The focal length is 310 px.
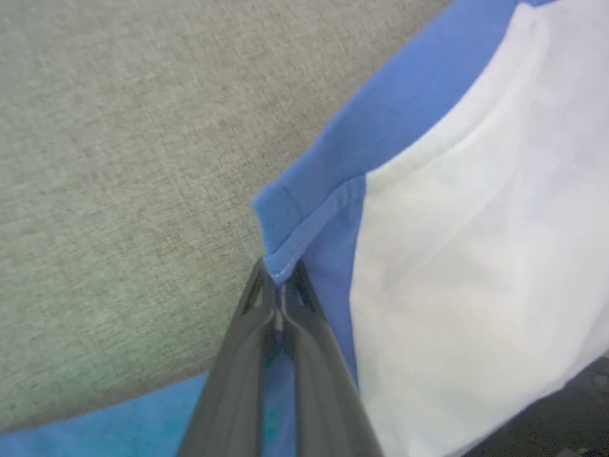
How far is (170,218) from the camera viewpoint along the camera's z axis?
0.096 m

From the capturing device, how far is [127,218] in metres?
0.093

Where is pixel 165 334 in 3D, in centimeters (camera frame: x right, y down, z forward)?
(-4.1, 3.2, 9.2)

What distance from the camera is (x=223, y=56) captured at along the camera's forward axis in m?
0.107

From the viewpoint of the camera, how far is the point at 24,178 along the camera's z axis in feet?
0.291

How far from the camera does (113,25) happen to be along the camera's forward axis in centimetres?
10.2

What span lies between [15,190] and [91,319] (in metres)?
0.045

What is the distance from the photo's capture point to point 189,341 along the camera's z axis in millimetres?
94

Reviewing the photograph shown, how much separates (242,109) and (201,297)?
0.063 m

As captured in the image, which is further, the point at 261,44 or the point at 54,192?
the point at 261,44

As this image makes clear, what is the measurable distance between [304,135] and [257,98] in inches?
0.81

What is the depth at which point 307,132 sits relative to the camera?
10.8 cm

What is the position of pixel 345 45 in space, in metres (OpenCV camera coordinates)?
(0.016, -0.070, 0.117)

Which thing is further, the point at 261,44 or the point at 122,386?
the point at 261,44

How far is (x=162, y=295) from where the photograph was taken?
0.305 feet

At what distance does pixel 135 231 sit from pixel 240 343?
2.01 inches

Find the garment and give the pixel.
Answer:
[490,222]
